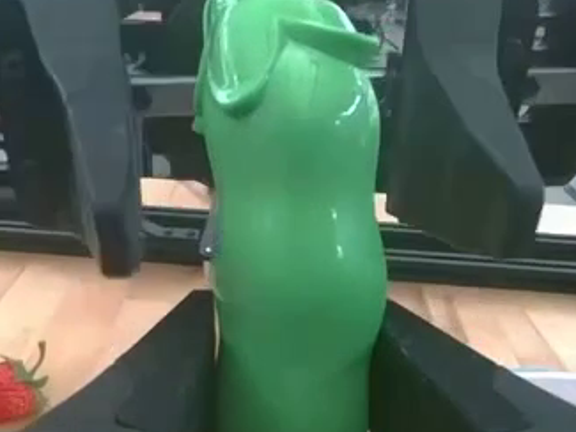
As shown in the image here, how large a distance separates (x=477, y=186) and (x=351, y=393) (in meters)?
0.04

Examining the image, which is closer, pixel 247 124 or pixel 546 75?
pixel 247 124

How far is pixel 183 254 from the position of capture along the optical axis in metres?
0.49

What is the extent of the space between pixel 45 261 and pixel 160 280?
106 mm

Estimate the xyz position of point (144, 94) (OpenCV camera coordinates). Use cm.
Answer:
(-3.8, -3.2, 14.9)

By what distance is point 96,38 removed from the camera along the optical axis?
0.393ft

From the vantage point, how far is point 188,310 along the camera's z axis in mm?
95

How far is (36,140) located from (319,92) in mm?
84

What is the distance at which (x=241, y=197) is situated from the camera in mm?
79

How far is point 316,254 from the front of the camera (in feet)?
0.25

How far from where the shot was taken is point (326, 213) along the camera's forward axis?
0.08 m

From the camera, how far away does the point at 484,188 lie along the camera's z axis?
102 mm

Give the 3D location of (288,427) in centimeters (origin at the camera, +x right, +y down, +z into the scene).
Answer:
(0.0, 3.0, 8.2)

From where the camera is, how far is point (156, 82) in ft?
0.49

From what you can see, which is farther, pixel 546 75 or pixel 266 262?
pixel 546 75

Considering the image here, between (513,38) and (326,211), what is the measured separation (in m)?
0.09

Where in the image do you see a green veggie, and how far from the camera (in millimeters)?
[293,255], 77 millimeters
